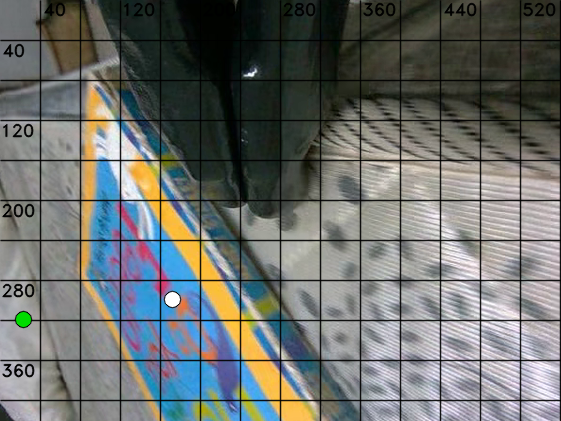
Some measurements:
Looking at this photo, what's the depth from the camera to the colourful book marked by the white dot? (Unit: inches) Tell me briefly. I'd say 6.3 inches.
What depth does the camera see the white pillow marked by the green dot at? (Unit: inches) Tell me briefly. Depth: 29.3 inches.
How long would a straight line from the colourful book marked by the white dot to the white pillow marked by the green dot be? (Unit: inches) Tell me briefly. Around 30.2 inches, point to point.
